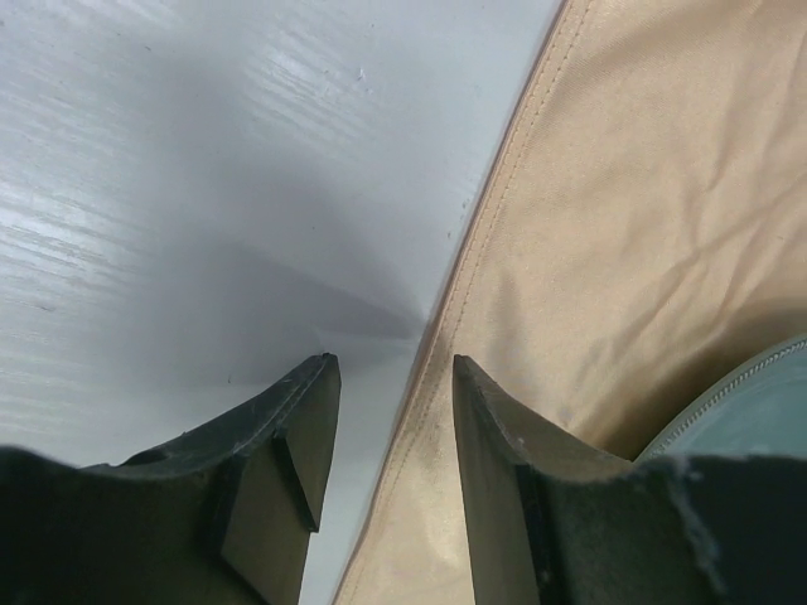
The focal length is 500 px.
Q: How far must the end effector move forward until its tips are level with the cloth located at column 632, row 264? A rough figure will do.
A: 44 mm
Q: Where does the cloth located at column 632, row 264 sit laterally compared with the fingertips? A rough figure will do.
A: 85 mm right
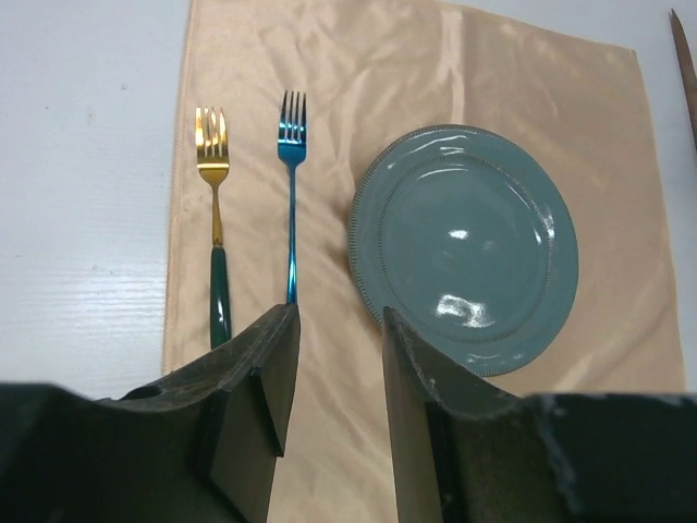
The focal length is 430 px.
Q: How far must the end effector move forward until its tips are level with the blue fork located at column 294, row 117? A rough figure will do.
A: 239 mm
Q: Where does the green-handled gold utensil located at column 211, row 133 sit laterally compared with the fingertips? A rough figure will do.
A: 110 mm left
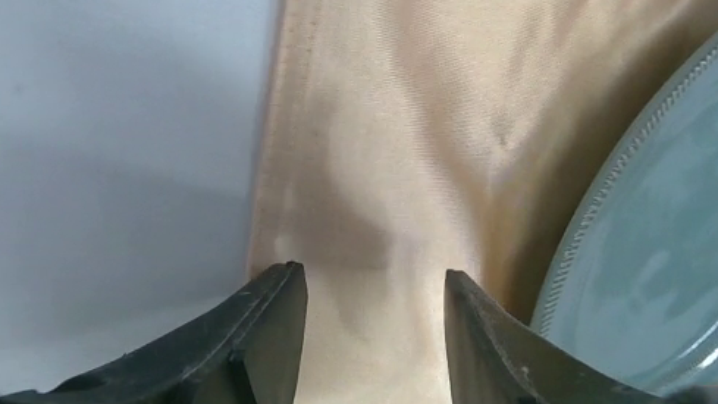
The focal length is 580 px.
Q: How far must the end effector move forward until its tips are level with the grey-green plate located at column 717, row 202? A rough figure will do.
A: 82 mm
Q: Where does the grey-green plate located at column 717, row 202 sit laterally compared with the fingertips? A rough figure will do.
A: 146 mm right
